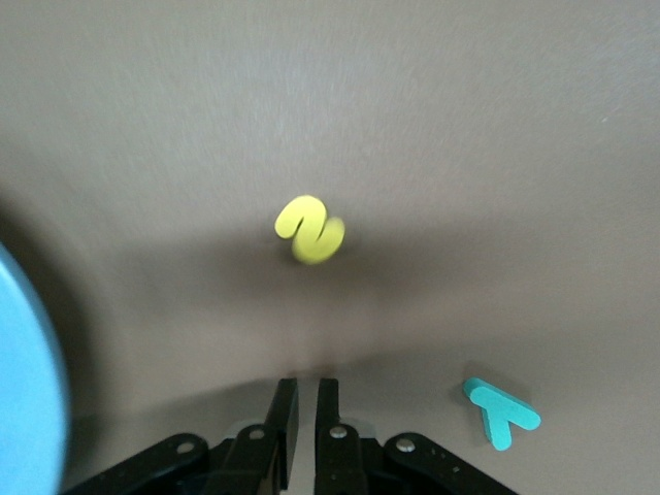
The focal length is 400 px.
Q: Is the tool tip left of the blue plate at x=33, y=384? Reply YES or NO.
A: NO
